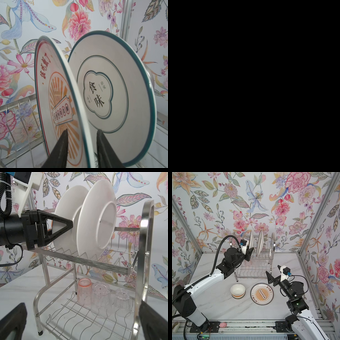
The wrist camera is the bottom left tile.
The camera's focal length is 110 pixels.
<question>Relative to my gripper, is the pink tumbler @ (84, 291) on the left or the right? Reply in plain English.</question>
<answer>To grasp the pink tumbler @ (84, 291), the jaws have to slide right.</answer>
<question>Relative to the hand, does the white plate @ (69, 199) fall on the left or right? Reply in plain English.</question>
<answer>To center on the white plate @ (69, 199), the arm must translate left.</answer>
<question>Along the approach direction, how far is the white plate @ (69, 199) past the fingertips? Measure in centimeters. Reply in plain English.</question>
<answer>Projected onto the approach axis, the distance from the fingertips to the white plate @ (69, 199) comes to 22.9 cm.</answer>
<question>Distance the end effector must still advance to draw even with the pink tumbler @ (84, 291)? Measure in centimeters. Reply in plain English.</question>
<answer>The gripper's remaining advance to be level with the pink tumbler @ (84, 291) is 26.3 cm.</answer>
